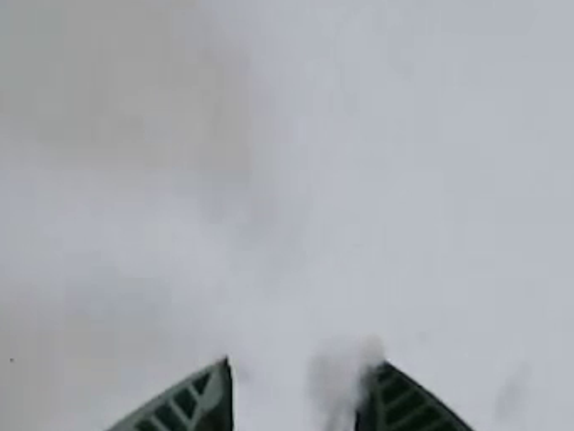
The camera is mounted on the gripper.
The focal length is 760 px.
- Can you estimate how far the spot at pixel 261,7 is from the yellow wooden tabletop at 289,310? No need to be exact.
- Not in frame
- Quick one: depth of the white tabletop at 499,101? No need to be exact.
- 0.17 m
